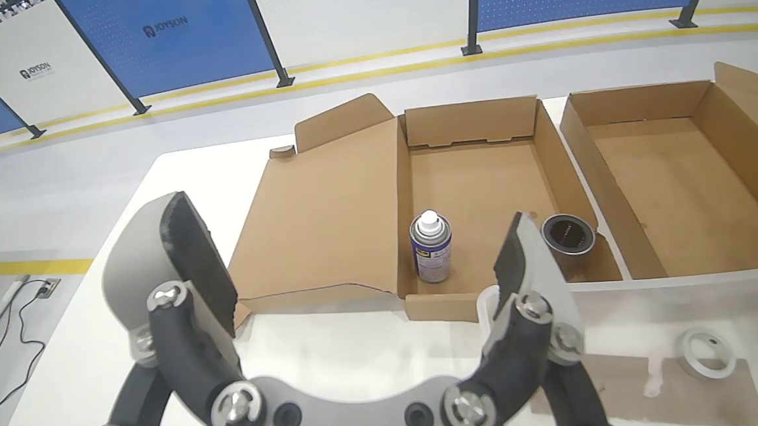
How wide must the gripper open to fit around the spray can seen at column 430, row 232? About 3.9 centimeters.
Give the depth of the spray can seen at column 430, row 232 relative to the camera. About 32.1 centimeters.
